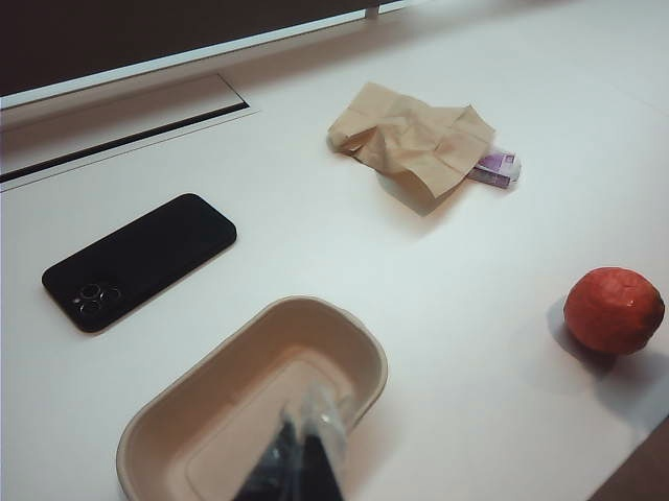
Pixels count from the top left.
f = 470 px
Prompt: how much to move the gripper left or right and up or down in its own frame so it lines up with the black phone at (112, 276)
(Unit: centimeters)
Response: Left by 20.1 cm, down by 14.7 cm

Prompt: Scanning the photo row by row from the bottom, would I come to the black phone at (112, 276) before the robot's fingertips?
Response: No

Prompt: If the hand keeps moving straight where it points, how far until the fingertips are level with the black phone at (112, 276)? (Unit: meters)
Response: 0.297 m

